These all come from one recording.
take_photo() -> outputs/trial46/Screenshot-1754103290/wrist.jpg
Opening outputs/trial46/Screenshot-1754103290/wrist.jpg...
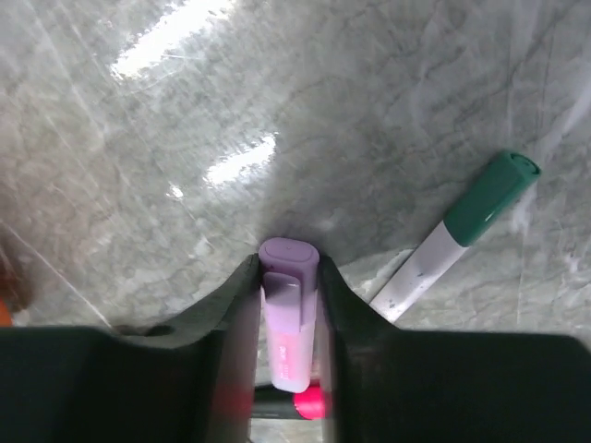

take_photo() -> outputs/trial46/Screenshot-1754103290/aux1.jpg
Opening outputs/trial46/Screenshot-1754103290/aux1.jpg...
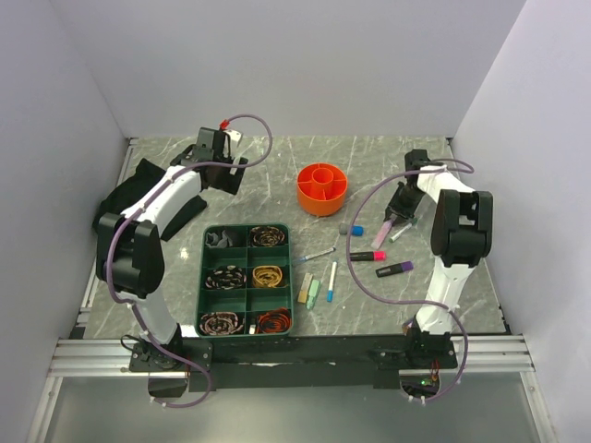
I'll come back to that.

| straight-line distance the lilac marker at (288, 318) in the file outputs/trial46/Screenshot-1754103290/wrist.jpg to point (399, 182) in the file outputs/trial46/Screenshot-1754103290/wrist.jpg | 2.9 inches |
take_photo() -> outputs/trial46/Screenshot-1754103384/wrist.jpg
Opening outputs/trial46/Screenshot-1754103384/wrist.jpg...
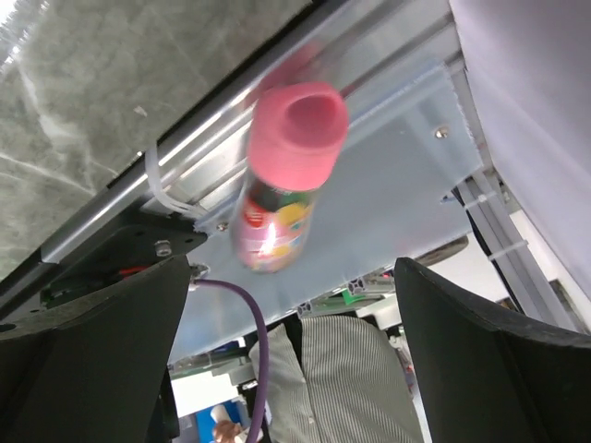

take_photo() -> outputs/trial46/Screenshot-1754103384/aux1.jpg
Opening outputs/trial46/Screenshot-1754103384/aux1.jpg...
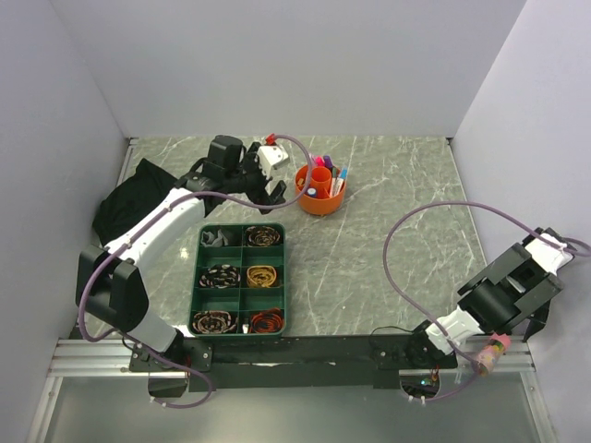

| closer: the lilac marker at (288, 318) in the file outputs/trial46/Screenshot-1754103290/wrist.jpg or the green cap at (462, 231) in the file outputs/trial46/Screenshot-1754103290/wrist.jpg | the green cap |
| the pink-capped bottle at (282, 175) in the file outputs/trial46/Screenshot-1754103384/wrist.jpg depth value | 6.6 inches |
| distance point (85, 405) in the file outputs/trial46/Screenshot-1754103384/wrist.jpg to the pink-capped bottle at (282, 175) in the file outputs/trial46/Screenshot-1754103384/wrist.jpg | 4.5 inches |
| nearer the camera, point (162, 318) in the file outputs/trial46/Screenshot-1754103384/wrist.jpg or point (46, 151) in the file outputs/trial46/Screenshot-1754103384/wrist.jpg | point (162, 318) in the file outputs/trial46/Screenshot-1754103384/wrist.jpg |
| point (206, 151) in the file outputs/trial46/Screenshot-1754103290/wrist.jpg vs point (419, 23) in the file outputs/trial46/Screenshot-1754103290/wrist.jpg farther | point (206, 151) in the file outputs/trial46/Screenshot-1754103290/wrist.jpg |
